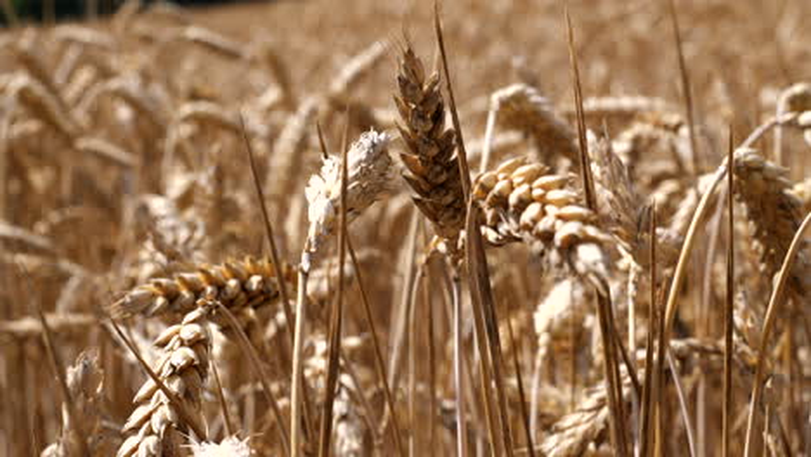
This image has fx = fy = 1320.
* **est. length of the dry wheat husk seen at (x=428, y=148):** 3.1 inches
* **the dry wheat husk seen at (x=428, y=148) depth (from camera):** 20.4 inches
